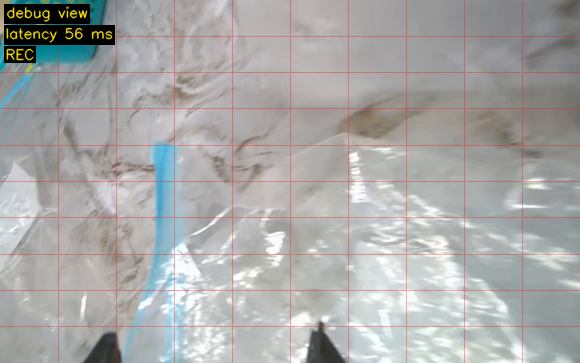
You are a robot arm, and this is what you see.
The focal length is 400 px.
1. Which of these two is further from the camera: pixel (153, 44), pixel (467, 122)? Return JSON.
{"result": "pixel (153, 44)"}
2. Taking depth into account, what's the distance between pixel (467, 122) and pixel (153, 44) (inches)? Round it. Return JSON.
{"result_in": 10}
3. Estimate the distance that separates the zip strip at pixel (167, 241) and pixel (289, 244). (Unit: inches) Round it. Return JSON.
{"result_in": 5}
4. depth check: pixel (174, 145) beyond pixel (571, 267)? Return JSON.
{"result": true}
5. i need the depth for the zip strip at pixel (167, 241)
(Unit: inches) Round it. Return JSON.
{"result_in": 13}
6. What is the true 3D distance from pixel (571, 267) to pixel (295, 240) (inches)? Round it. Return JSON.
{"result_in": 5}
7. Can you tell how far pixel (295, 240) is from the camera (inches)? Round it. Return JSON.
{"result_in": 11}
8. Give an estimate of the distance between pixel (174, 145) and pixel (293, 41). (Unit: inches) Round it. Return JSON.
{"result_in": 5}
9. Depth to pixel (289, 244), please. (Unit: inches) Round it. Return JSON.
{"result_in": 11}
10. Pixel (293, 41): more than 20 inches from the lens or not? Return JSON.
{"result": false}
